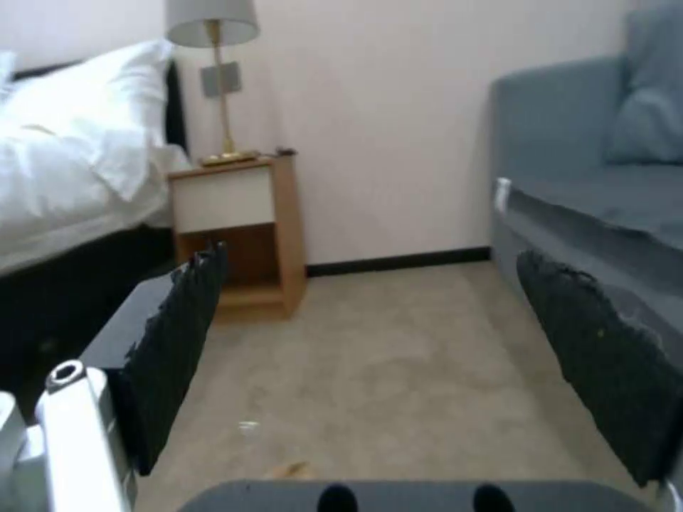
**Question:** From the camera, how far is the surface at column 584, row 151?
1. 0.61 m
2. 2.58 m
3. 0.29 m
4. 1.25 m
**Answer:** 4. 1.25 m

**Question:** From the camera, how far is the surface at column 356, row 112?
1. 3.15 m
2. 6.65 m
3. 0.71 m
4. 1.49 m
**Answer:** 4. 1.49 m

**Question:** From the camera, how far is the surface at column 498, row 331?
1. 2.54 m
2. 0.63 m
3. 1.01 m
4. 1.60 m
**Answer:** 3. 1.01 m

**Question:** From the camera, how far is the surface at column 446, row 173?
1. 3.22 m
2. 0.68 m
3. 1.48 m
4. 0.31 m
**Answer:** 3. 1.48 m

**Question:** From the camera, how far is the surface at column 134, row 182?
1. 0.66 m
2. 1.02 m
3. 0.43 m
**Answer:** 2. 1.02 m

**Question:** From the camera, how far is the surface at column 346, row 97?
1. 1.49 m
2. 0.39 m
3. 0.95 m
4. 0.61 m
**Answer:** 1. 1.49 m

